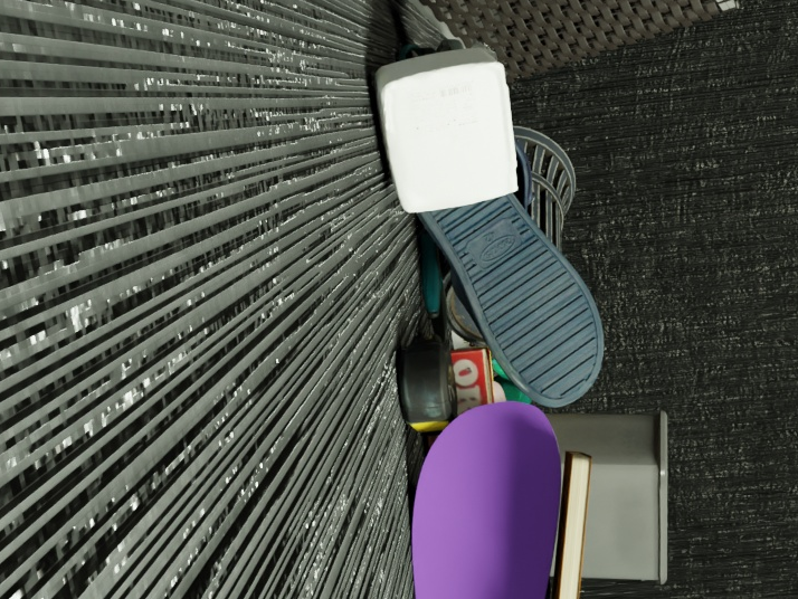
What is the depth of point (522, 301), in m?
0.879
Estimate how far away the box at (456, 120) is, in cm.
81.4
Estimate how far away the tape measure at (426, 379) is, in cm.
78.3
